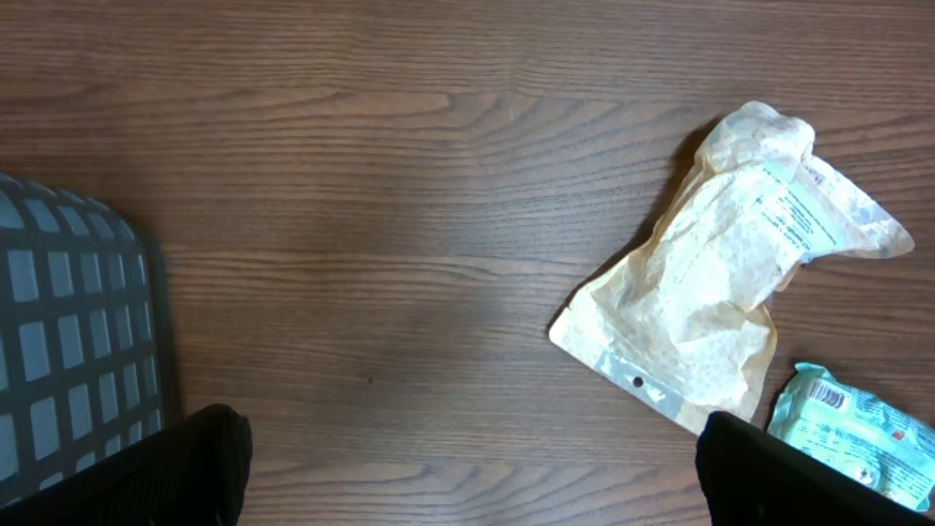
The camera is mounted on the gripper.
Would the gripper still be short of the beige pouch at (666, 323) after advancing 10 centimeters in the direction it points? yep
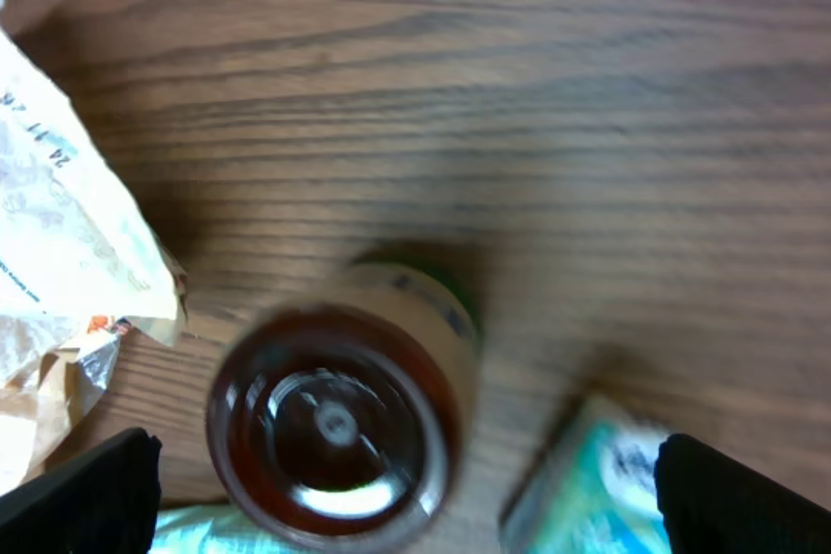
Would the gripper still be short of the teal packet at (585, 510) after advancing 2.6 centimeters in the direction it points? yep
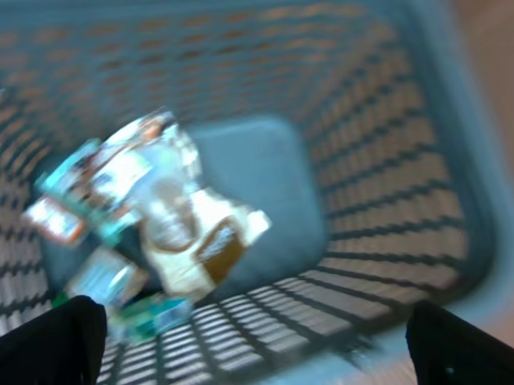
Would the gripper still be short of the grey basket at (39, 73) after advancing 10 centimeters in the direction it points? yep
